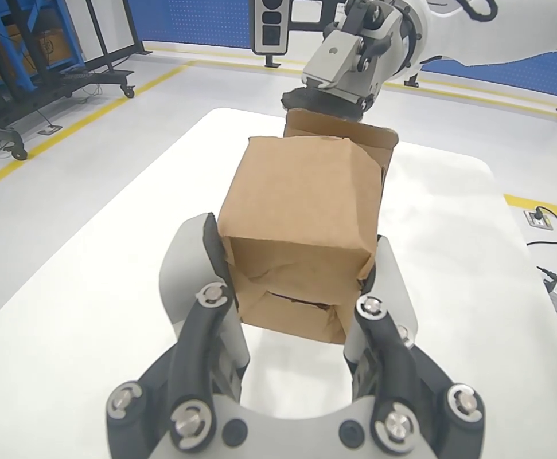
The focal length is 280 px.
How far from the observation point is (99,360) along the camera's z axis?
244mm

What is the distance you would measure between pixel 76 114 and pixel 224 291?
2541mm

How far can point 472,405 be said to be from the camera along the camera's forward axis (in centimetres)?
6.3

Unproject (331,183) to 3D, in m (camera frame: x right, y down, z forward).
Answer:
(0.023, -0.020, 0.119)

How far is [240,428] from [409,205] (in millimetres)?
424

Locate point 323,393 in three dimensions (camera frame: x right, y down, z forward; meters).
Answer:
(0.039, 0.143, 0.229)

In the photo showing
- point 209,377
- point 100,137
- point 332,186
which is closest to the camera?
point 209,377

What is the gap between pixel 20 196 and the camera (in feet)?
4.461

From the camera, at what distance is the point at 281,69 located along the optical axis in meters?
2.758

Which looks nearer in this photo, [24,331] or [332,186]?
[332,186]

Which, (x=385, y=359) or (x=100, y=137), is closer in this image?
(x=385, y=359)

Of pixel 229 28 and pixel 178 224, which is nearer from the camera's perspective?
pixel 178 224

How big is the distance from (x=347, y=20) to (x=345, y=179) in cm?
13.6

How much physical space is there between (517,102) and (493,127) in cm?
75.5

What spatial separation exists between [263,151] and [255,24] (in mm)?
185

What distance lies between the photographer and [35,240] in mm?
1163

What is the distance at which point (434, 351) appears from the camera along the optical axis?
257 millimetres

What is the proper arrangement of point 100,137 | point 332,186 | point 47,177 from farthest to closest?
point 100,137 > point 47,177 > point 332,186

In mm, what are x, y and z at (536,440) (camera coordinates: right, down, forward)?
(224, 183, 199)

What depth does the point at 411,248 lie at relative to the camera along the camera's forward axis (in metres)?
0.352

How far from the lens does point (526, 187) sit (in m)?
1.455

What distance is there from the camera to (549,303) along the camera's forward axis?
0.981 feet

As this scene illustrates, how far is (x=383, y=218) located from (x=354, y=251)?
0.317m
